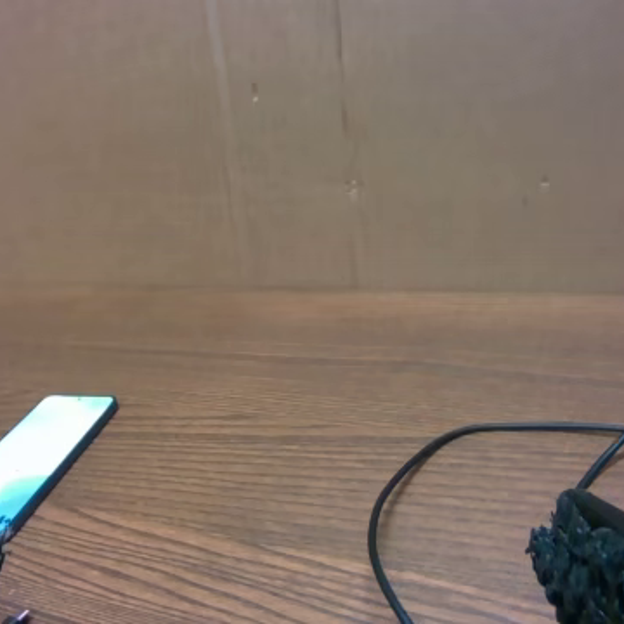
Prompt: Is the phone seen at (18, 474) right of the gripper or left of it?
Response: left

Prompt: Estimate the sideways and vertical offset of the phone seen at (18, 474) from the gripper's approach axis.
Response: Left by 19.4 cm, then down by 20.8 cm.

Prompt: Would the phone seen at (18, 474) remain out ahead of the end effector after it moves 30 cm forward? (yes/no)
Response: No.

